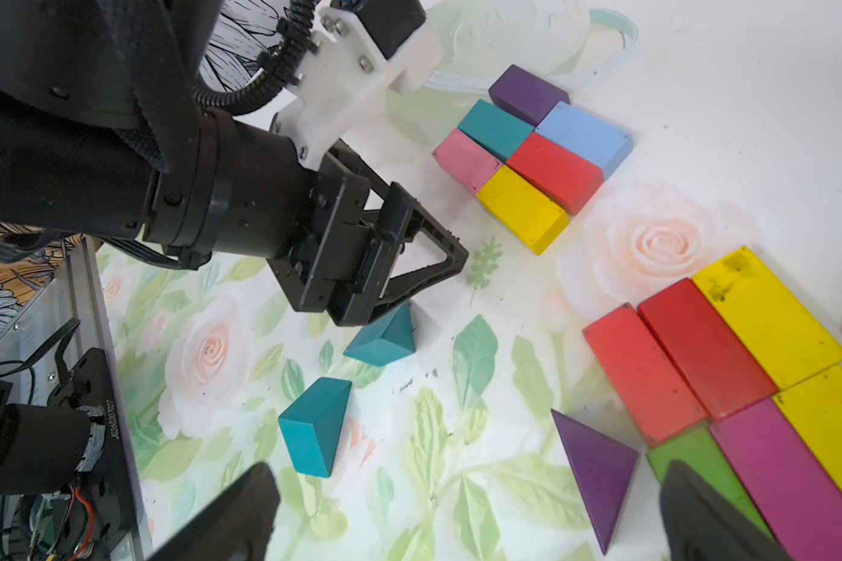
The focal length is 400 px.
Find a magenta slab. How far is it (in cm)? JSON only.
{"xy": [793, 490], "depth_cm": 16.1}
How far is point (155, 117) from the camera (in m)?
0.12
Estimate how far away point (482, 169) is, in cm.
29.1
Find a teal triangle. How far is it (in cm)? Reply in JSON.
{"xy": [383, 337], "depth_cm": 25.2}
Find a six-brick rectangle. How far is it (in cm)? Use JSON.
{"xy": [530, 155], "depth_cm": 27.9}
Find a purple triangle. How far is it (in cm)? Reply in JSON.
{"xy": [596, 465], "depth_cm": 17.9}
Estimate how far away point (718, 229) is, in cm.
22.5
